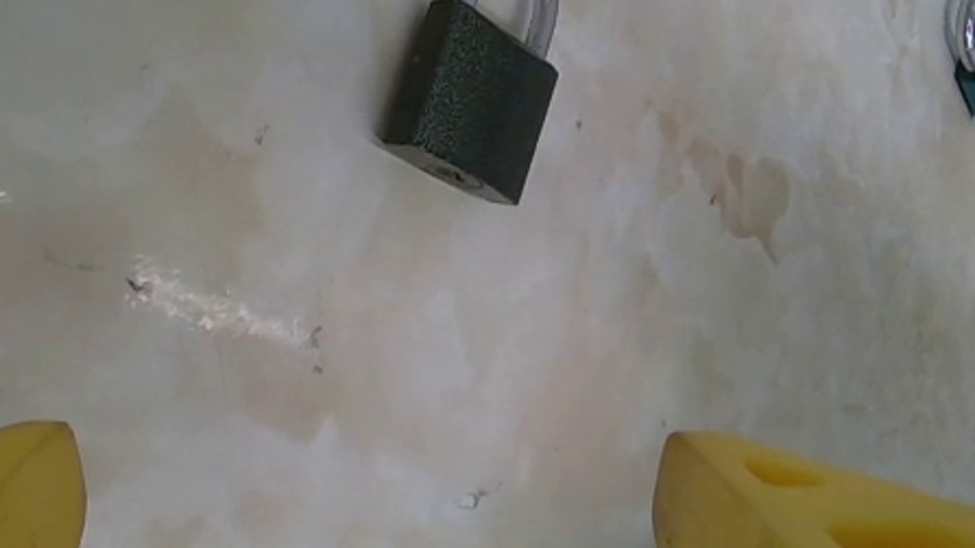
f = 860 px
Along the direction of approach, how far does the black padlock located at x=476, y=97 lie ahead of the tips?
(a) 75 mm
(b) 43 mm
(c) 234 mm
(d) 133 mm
a
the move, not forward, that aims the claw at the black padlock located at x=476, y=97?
right: 19 mm / up: 14 mm
